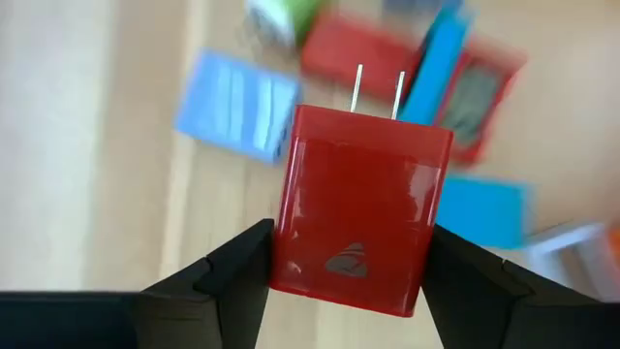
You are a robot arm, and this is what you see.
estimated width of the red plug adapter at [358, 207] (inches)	1.7
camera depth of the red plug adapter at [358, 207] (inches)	3.5
